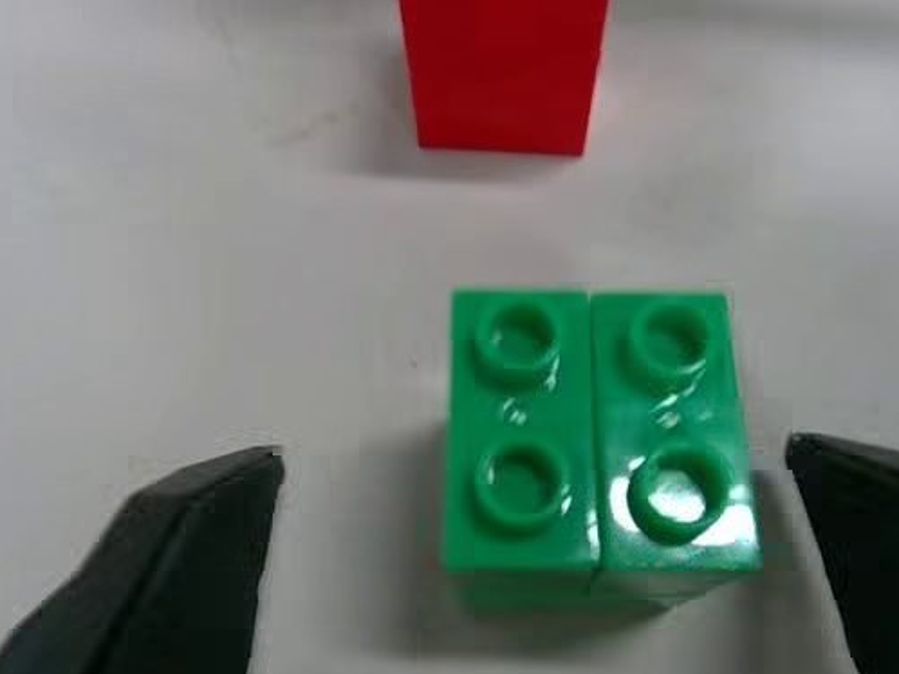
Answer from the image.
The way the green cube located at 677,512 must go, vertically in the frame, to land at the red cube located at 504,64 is up.
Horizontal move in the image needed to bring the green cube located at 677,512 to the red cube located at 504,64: left.
